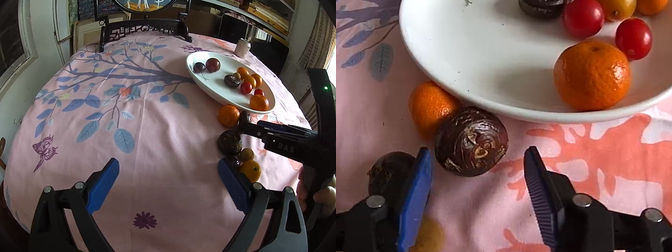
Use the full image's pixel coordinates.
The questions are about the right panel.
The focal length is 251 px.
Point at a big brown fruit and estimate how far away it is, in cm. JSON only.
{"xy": [470, 142], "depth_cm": 12.4}
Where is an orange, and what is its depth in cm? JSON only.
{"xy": [430, 108], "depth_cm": 13.8}
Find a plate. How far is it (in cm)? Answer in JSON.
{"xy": [442, 53], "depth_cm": 18.1}
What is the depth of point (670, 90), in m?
0.11
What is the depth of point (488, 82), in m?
0.17
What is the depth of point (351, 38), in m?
0.24
